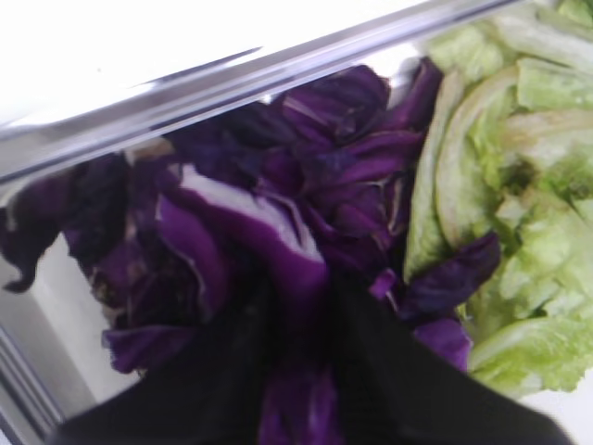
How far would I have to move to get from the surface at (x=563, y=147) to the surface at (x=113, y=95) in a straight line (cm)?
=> approx. 12.0 centimetres
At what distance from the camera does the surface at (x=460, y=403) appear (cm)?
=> approx. 6.1 centimetres
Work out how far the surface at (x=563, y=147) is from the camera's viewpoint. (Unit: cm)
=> approx. 12.0 centimetres
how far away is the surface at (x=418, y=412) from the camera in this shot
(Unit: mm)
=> approx. 59 millimetres
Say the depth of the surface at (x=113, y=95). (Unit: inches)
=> approx. 4.9 inches
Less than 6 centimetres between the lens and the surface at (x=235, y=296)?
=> no
